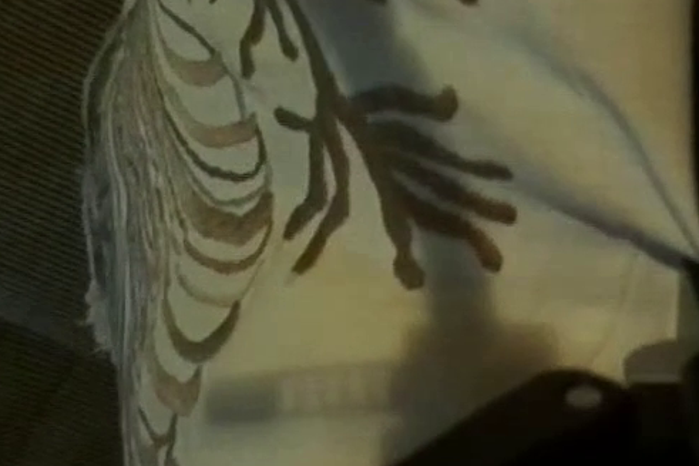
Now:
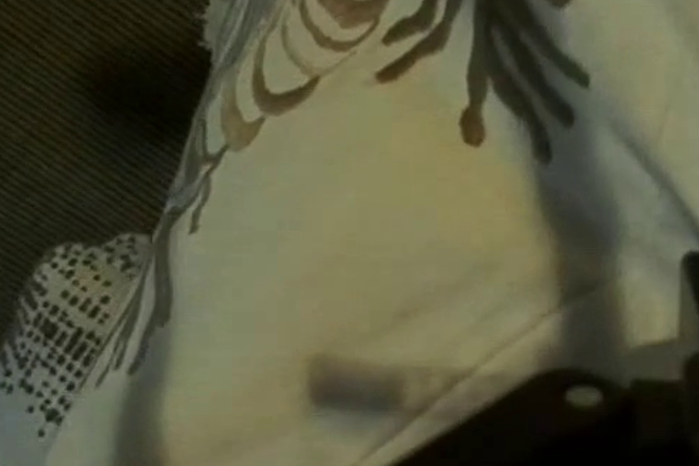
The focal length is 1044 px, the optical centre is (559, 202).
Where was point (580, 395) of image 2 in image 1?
on the gripper
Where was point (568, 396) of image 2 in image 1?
on the gripper
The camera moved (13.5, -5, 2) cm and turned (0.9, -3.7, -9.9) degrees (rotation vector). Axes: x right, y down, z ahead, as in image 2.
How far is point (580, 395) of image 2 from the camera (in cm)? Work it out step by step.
Same point in image 1: it moves with the camera, so can't triangulate
Depth by eye ≈ 12.0 cm
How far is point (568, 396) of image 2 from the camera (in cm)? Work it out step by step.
Same point in image 1: it moves with the camera, so can't triangulate
Depth by eye ≈ 11.9 cm
